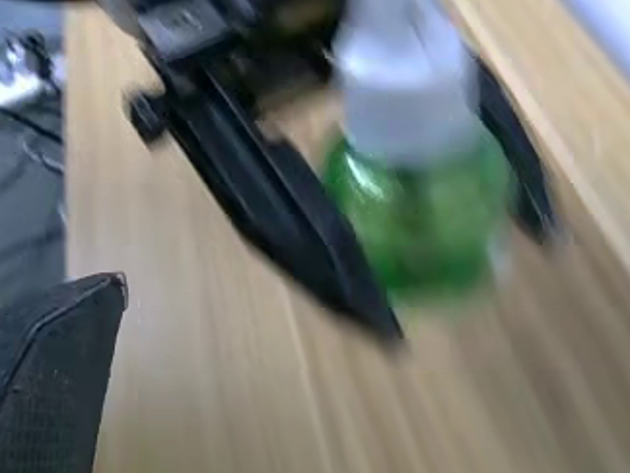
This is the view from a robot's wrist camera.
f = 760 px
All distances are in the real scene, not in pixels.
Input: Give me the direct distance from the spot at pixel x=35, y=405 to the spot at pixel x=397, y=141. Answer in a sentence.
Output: The distance is about 10.0 centimetres.
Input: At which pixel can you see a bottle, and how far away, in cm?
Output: x=419, y=166, 15.9 centimetres
